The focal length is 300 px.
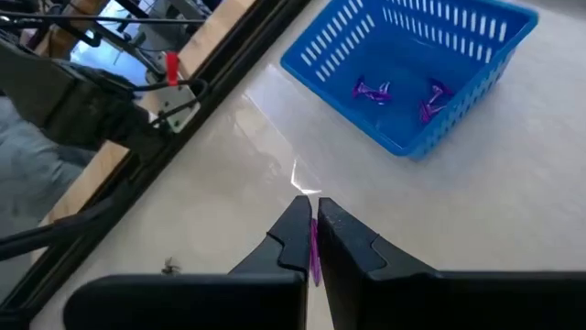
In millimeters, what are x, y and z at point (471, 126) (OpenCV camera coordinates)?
(134, -28, 219)

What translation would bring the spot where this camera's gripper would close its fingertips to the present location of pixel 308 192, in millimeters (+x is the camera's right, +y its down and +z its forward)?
(5, 8, 165)

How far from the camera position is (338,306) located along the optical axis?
0.08m

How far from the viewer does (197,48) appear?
0.48m

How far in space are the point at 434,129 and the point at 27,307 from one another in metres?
0.60

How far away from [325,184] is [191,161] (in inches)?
7.78

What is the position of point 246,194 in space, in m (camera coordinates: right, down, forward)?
(-0.046, 0.032, 0.313)

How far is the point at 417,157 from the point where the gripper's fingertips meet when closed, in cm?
14.2

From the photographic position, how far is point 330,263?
0.09 meters

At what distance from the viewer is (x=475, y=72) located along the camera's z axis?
225 mm

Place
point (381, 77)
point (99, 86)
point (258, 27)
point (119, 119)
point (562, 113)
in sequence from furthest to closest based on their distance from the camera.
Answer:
point (258, 27) → point (119, 119) → point (99, 86) → point (381, 77) → point (562, 113)

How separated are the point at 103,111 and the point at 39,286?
1.079ft

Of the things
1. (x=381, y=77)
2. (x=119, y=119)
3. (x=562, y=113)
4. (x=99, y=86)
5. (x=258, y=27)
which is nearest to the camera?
(x=562, y=113)

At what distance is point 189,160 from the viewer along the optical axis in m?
0.39

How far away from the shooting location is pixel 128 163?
427mm

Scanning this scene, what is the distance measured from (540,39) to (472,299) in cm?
26.3

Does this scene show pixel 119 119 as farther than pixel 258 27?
No

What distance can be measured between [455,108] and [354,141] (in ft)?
0.32

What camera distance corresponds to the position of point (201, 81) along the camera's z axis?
1.269ft

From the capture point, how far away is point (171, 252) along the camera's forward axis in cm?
34.4

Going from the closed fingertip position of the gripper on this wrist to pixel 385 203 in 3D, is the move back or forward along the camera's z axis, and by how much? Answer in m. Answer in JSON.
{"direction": "forward", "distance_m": 0.124}

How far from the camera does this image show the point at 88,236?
1.374 feet

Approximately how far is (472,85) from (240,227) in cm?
23.2

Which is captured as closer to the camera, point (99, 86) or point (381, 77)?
point (381, 77)

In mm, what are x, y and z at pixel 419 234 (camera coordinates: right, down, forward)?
(92, 50, 212)

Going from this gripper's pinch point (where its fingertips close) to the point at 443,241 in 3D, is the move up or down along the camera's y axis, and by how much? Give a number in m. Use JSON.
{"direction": "down", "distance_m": 0.034}
